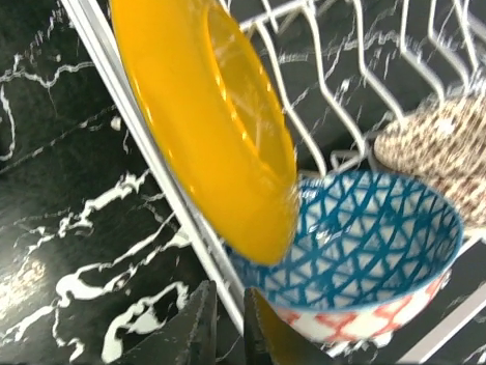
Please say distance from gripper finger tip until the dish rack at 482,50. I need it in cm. 36.3 cm
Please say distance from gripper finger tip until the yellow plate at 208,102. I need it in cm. 6.9 cm
